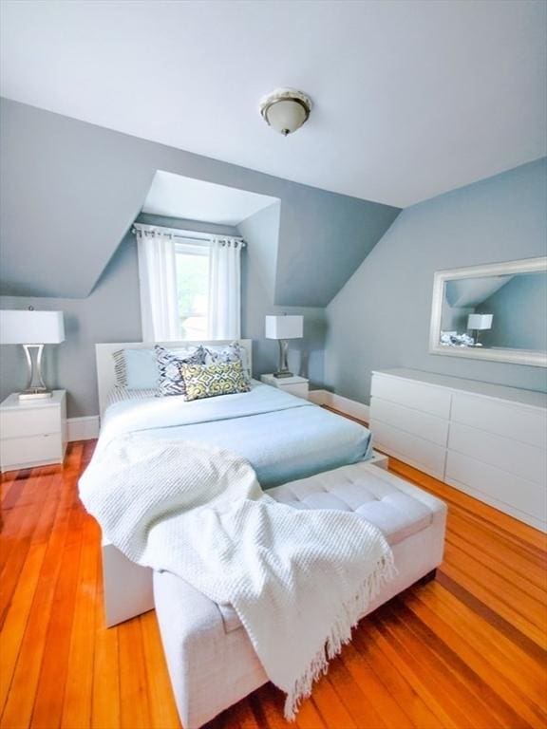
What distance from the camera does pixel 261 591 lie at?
90cm

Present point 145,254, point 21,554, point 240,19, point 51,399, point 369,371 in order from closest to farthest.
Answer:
point 240,19, point 21,554, point 51,399, point 145,254, point 369,371

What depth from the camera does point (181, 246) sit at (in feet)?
10.8

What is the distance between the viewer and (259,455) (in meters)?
1.62

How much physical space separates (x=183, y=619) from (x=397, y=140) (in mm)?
2527

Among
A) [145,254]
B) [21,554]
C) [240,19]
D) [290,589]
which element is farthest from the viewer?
[145,254]

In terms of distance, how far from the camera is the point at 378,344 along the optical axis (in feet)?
11.5

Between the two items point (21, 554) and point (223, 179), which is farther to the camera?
point (223, 179)

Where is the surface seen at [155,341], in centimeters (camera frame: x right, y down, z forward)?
(-122, -24, 320)

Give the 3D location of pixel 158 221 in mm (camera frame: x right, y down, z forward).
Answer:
(-1170, -1449, 3145)

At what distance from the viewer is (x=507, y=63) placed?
1.31 m

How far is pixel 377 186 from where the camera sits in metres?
2.56

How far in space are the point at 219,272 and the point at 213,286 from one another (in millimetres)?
168

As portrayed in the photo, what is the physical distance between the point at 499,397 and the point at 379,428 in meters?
1.10

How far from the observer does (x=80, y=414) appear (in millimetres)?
3033

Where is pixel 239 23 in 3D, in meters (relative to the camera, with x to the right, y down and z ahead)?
(-0.13, -1.27, 1.15)

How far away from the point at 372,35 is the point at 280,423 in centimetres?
186

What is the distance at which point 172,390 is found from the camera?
262 centimetres

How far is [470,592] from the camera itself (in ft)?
4.76

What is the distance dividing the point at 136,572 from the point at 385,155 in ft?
8.90

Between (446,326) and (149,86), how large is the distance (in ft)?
8.77

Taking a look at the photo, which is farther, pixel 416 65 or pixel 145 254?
pixel 145 254

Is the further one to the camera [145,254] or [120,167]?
[145,254]
